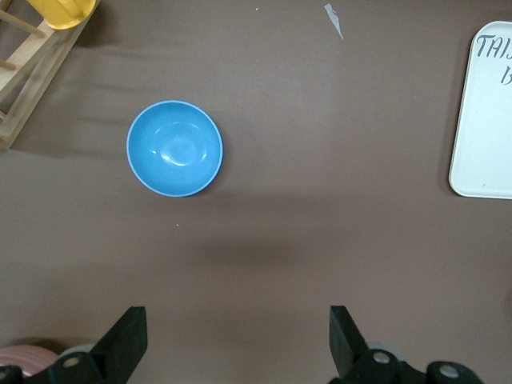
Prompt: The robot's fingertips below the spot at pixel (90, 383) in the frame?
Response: No.

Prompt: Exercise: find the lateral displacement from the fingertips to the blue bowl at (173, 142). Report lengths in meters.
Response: Roughly 0.120 m left.

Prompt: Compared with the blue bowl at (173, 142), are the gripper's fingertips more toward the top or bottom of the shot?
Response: The gripper's fingertips are closer to the bottom edge than the blue bowl at (173, 142).

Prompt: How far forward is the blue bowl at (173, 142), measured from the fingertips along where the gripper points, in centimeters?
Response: I'd say 31.9 cm.

